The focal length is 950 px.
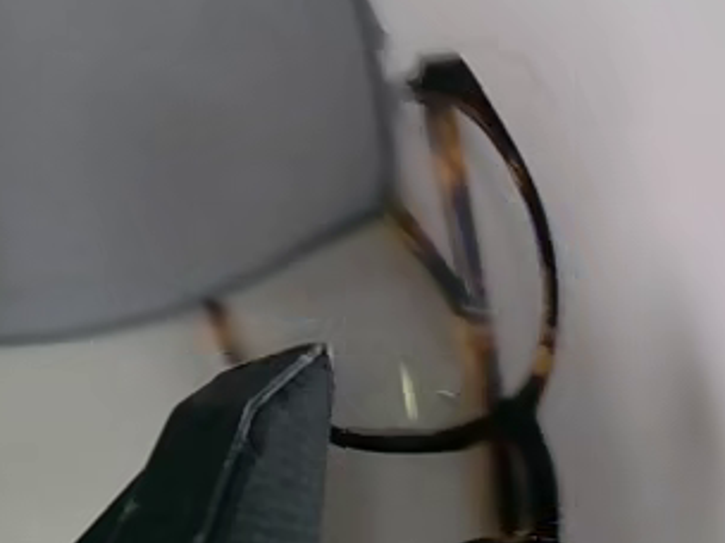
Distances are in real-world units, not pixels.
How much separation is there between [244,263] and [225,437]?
56 millimetres

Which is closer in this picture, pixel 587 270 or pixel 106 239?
pixel 106 239

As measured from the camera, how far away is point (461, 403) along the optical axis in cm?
13.7

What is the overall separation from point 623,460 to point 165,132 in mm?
85

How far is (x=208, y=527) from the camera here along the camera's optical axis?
67mm

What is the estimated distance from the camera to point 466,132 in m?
0.15

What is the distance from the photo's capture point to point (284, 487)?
3.18 inches

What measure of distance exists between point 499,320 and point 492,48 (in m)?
0.05

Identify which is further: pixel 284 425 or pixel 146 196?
pixel 146 196

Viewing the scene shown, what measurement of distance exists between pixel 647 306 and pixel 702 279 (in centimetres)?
1.6

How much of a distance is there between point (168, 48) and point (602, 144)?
7.6 cm

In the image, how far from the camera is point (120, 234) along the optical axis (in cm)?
12.4

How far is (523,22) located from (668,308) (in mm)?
56

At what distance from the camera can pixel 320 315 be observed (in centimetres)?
13.1

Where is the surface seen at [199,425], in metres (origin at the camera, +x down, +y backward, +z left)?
(0.012, -0.078, 0.013)

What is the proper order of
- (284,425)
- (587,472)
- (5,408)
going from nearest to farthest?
1. (284,425)
2. (5,408)
3. (587,472)

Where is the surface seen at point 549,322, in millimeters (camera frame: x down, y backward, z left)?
(8, -149, -30)

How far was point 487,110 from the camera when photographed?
155mm

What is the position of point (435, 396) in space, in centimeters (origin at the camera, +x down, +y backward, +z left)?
(1.8, -13.5, -1.1)

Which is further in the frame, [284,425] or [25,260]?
[25,260]

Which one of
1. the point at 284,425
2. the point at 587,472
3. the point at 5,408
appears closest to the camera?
the point at 284,425

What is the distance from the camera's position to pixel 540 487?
0.455ft

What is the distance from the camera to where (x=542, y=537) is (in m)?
0.14
